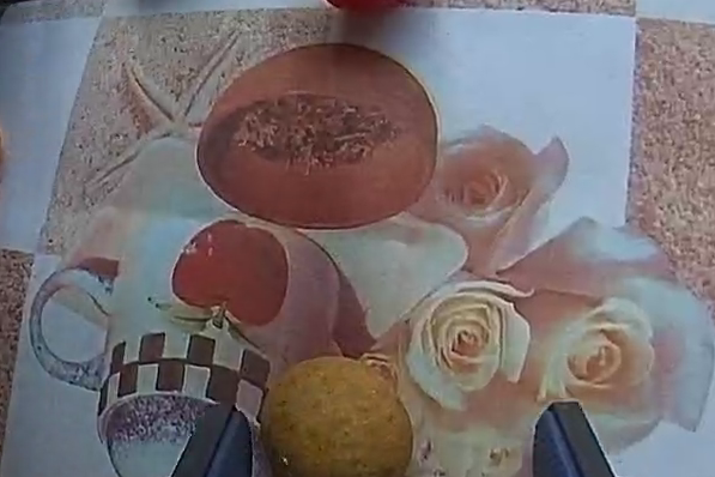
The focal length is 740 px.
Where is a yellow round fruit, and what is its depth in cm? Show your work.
Location: (337, 434)
Opposite edges: (268, 458), (409, 413)
Span in pixels = sqrt((409 - 268)^2 + (458 - 413)^2) = 148 px
True span: about 2.4 cm
Depth = focal length * true span / span in pixels = 740 * 2.4 / 148 = 12.0 cm
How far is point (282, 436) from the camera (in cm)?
11.5
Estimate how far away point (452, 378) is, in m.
0.132
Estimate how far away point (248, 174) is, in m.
0.153
